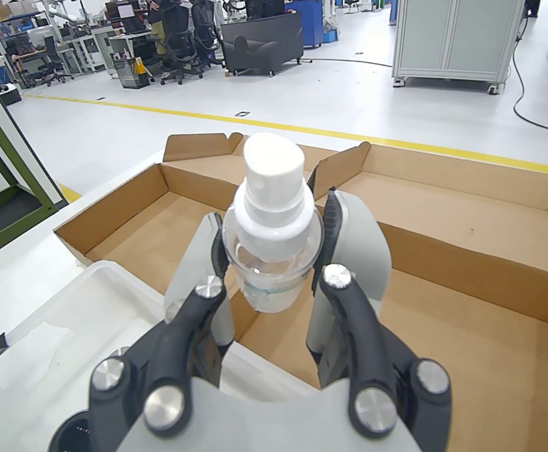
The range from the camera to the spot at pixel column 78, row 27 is 422.9 cm.
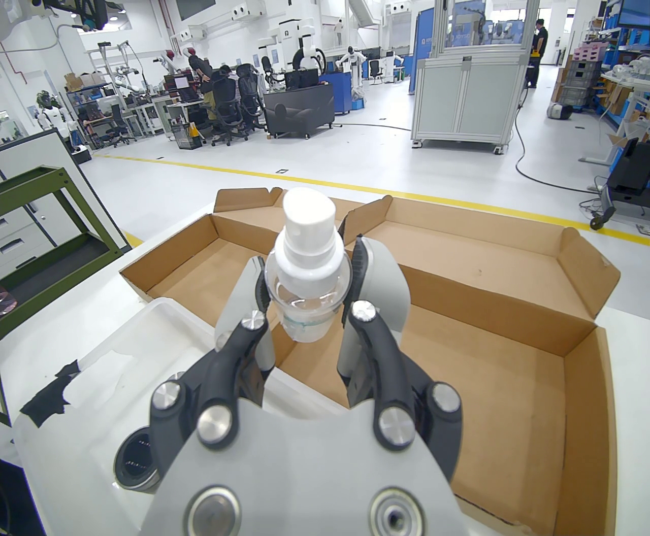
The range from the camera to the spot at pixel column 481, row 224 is 43.8 cm.
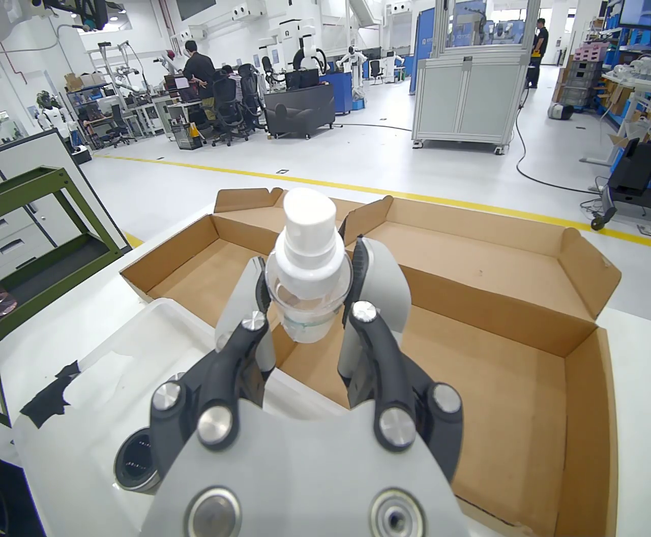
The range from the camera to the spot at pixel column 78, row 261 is 90.7 cm.
